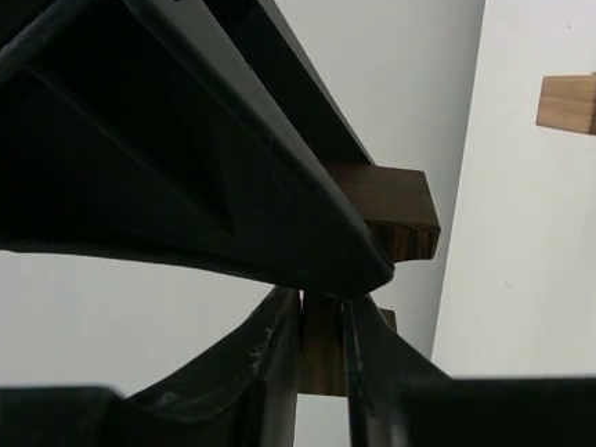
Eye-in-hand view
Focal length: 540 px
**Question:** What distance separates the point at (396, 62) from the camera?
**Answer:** 0.680 m.

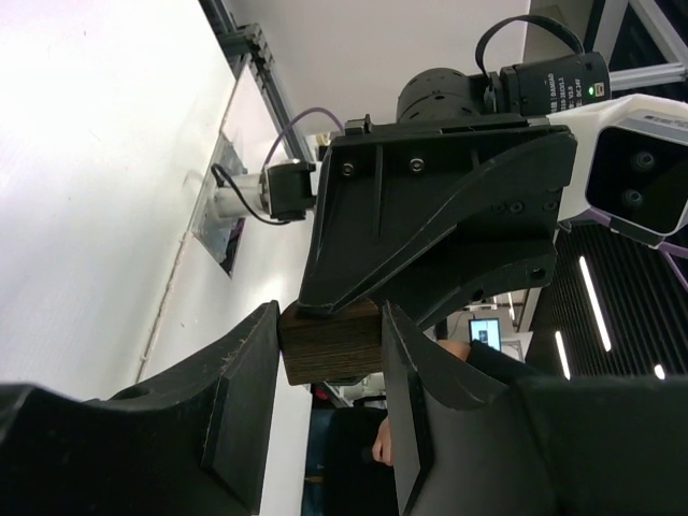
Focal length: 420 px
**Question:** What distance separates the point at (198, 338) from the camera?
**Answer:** 0.573 m.

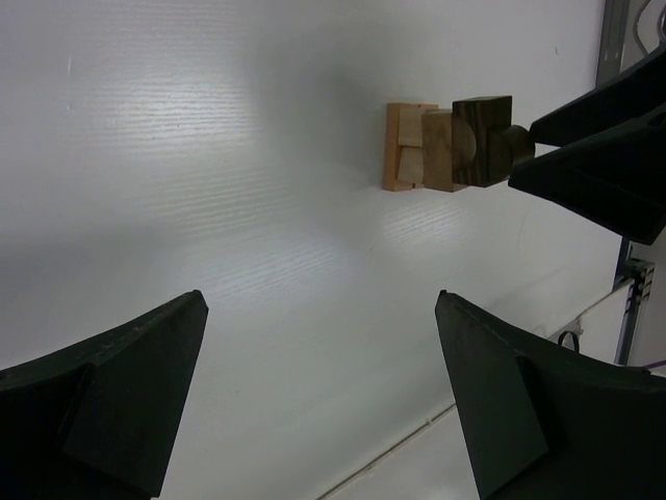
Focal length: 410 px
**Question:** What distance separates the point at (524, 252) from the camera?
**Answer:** 0.549 m.

